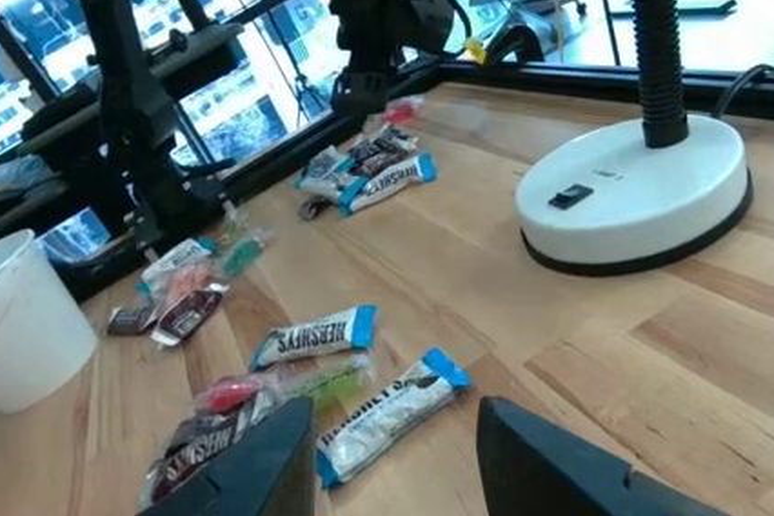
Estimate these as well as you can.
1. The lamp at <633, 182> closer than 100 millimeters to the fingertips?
No
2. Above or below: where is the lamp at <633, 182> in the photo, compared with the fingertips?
Above
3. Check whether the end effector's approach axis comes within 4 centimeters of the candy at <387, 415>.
No
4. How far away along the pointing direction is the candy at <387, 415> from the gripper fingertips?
About 0.165 meters
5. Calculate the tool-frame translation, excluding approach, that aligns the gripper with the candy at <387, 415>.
0.010 meters right / 0.092 meters down
